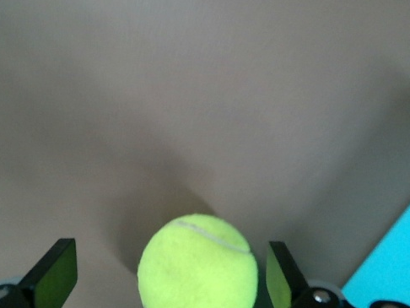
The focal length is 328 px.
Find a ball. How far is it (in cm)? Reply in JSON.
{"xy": [198, 272], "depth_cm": 15.2}
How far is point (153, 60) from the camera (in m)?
0.208
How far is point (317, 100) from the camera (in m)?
0.213
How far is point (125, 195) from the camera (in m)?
0.213
